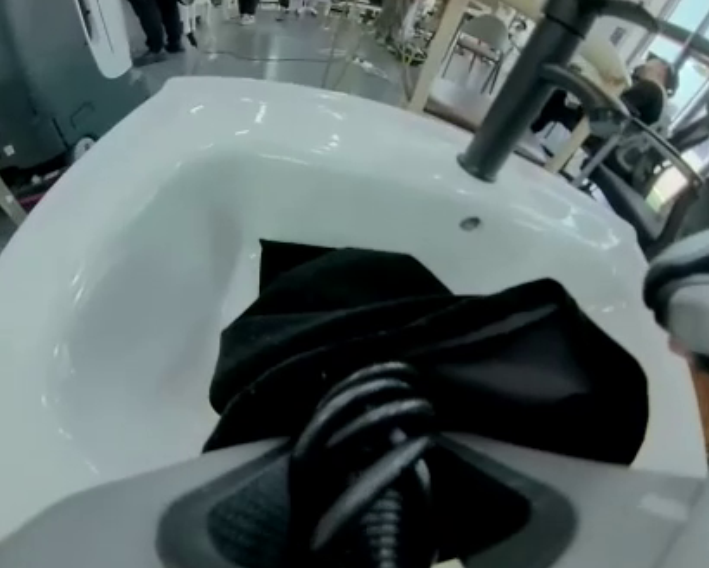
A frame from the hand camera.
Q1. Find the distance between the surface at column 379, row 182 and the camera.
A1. Measured from the camera, the surface at column 379, row 182 is 8.9 in away.

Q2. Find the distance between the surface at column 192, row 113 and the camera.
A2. Measured from the camera, the surface at column 192, row 113 is 8.9 in away.

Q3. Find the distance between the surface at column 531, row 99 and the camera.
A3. Measured from the camera, the surface at column 531, row 99 is 7.0 in away.

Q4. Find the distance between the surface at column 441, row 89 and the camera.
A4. Measured from the camera, the surface at column 441, row 89 is 22.9 in away.

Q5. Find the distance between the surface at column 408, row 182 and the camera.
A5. Measured from the camera, the surface at column 408, row 182 is 9.0 in away.

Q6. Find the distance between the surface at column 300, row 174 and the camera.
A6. Measured from the camera, the surface at column 300, row 174 is 8.7 in away.

